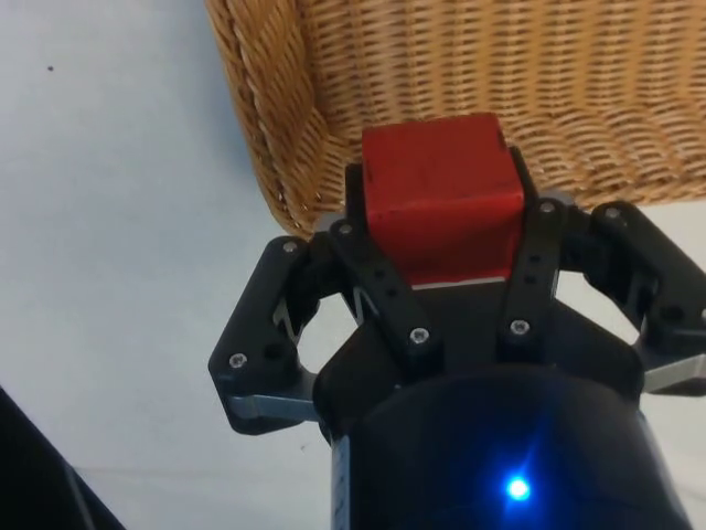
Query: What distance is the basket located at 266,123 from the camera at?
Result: 0.301 m.
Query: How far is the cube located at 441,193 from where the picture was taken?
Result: 0.180 m.
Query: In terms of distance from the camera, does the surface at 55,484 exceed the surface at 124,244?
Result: Yes.
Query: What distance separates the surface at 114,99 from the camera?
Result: 0.364 m.
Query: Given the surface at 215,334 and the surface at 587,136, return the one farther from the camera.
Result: The surface at 215,334.
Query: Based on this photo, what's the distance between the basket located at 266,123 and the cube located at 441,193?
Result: 0.144 m.
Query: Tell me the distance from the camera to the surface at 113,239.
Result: 0.436 m.
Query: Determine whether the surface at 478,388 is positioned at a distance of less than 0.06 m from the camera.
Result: No.
